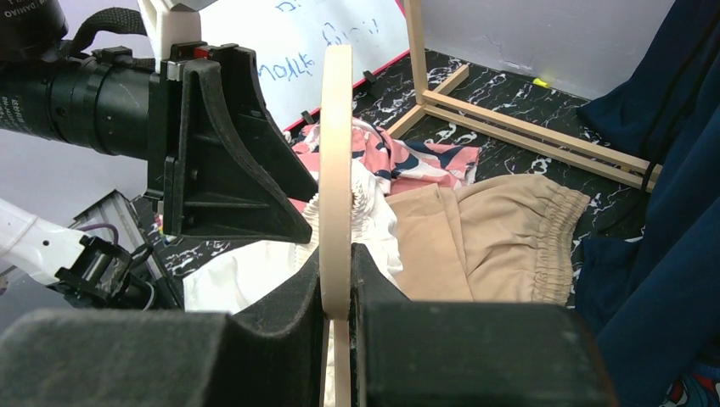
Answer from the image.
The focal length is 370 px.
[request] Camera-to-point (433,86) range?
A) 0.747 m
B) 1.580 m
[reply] A
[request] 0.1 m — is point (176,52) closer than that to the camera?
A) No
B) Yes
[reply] A
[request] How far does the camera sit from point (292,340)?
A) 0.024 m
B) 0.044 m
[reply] B
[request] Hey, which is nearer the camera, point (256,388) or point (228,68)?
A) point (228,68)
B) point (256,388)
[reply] B
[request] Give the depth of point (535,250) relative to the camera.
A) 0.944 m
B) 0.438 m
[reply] B
